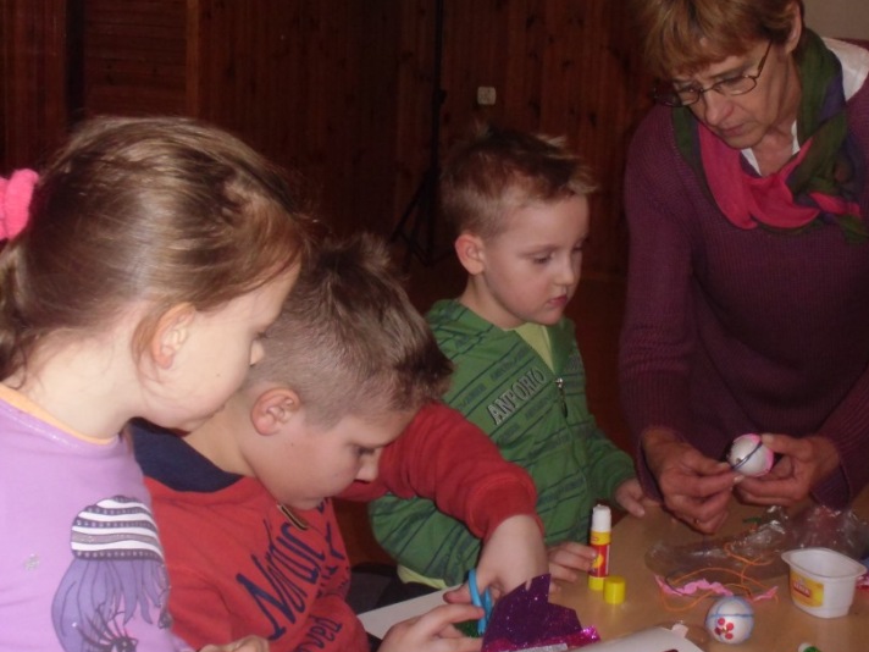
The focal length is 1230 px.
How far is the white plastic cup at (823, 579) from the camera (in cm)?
157.9
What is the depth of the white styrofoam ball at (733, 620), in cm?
148.6
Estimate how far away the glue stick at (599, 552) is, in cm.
163.5
